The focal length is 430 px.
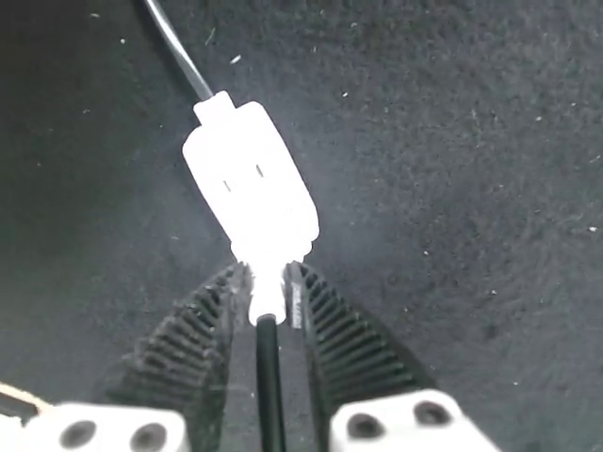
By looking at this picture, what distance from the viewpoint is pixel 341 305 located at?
4.32 inches

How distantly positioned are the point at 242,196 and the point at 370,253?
60 mm

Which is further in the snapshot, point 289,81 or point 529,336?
point 529,336

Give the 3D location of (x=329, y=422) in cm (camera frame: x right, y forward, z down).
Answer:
(0.6, 7.7, 3.6)

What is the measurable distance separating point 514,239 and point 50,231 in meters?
0.182

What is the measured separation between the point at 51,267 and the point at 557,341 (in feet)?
0.724

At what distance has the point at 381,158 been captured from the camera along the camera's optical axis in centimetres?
15.6

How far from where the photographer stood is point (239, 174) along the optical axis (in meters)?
0.145

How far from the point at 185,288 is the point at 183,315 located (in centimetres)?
7.7

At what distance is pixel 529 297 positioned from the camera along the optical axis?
0.183m

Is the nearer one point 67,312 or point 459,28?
point 459,28

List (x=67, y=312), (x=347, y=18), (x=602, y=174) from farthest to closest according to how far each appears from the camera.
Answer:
(x=67, y=312)
(x=602, y=174)
(x=347, y=18)

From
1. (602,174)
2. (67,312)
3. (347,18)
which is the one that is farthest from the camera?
(67,312)

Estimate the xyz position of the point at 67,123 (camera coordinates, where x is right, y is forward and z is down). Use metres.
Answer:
(-0.079, 0.149, -0.033)

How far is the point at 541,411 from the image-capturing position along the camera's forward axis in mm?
213

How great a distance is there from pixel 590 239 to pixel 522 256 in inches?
1.06

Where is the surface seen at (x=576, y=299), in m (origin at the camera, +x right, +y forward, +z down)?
(0.120, 0.184, 0.034)

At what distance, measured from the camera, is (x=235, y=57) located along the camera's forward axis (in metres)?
0.140

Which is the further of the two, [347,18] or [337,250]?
[337,250]

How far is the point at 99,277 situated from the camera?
0.176 m

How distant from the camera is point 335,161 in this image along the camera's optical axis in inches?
6.14

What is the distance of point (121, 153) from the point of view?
0.154 m
